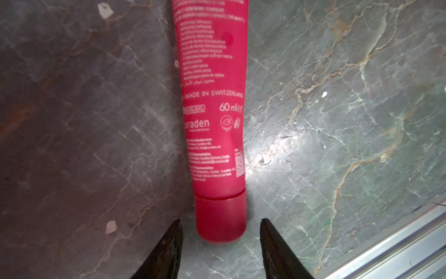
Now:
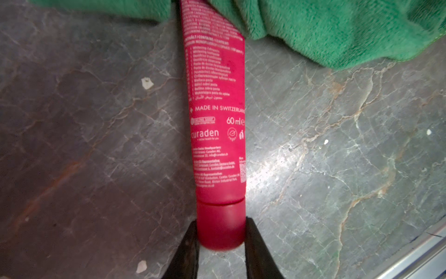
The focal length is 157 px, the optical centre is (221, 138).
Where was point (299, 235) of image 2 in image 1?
[288, 200]
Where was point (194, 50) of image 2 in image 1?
moved
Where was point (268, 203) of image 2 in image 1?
[254, 163]
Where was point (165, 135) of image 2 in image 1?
[131, 77]
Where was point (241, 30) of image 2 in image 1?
out of view
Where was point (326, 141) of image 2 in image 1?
[324, 93]
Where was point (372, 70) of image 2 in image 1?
[387, 6]
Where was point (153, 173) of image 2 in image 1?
[119, 123]
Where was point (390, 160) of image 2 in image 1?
[398, 119]
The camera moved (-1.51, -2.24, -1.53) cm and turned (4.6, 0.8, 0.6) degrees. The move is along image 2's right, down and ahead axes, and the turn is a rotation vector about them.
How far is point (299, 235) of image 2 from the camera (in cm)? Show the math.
Match in image 1: (288, 200)
Lens distortion: small, but non-square pixels can throw off triangulation
Depth ≈ 12.4 cm
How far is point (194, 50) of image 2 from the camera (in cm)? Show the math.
Match in image 1: it moved, so can't triangulate
Depth ≈ 8.5 cm
